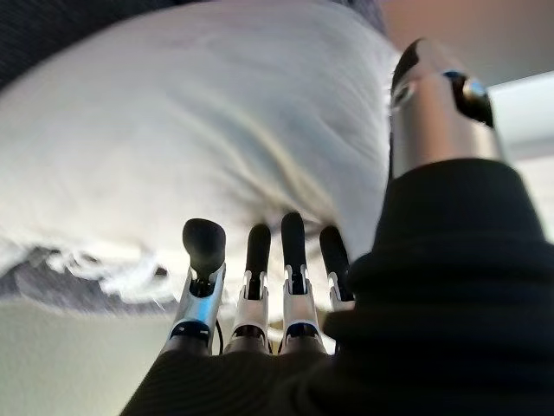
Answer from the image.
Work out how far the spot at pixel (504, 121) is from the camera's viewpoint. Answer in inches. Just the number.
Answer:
28.6
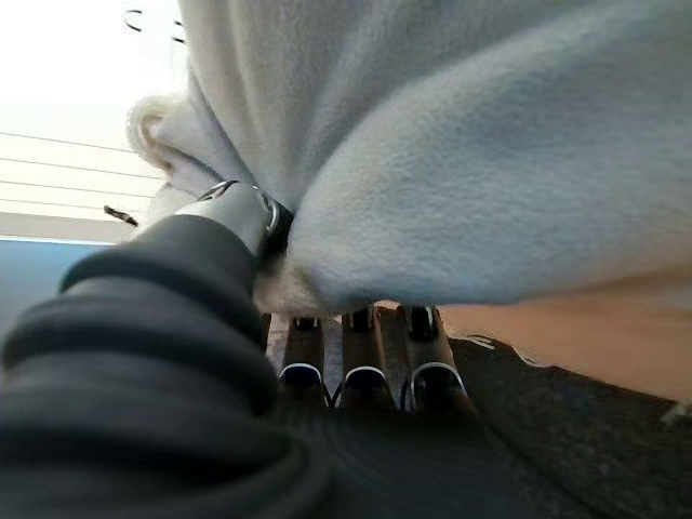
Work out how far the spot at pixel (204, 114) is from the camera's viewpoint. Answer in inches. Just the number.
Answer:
4.6
